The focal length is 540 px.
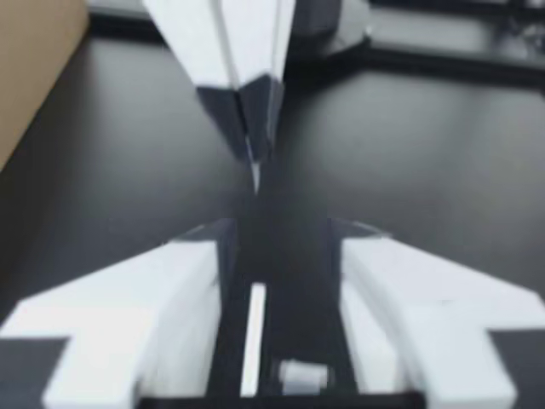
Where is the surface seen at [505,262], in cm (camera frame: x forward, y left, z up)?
(43.7, -17.4, -4.9)

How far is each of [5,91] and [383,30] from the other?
1.470 feet

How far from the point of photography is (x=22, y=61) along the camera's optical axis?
463 millimetres

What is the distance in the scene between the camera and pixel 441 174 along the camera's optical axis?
1.654ft

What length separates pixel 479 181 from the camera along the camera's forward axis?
50.3 cm

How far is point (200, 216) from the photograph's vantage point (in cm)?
43.7

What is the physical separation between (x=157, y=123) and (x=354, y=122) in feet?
0.63

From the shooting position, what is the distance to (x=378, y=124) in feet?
1.79

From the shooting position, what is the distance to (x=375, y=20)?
0.70 metres

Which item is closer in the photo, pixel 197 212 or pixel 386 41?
pixel 197 212

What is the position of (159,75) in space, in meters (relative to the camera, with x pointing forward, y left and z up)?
(0.568, 0.135, 0.132)

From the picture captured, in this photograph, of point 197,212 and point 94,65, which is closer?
point 197,212

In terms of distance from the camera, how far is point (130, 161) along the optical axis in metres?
0.47

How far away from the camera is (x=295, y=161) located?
0.49 meters

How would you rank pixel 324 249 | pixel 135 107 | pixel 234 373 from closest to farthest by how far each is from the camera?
pixel 234 373
pixel 324 249
pixel 135 107

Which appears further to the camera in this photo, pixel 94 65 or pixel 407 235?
pixel 94 65

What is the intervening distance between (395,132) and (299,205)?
147 mm

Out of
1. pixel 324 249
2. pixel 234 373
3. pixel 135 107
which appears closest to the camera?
pixel 234 373

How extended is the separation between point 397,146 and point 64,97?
1.066 ft

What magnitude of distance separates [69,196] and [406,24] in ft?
1.58

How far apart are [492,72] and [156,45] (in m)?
0.39

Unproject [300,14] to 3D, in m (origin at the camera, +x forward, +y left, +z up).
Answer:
(0.591, -0.012, 0.204)

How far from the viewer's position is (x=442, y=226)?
0.46 m
